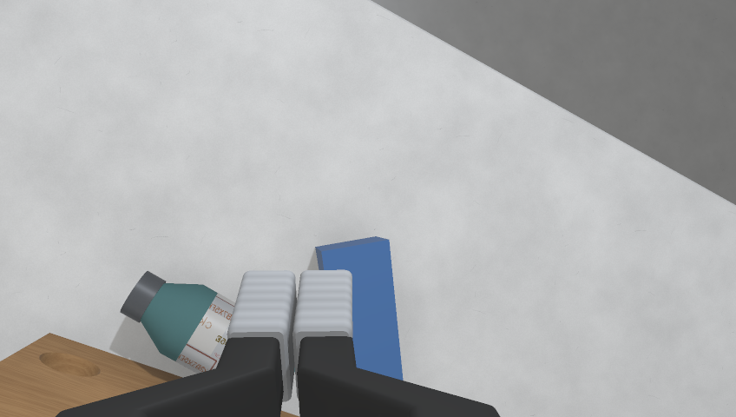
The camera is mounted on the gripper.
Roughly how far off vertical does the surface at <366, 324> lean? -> 73°
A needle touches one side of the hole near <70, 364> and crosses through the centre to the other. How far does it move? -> 0.03 m
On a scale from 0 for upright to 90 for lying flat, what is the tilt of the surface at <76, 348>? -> 0°
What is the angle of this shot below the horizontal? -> 80°
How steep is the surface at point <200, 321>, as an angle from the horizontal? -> 21°
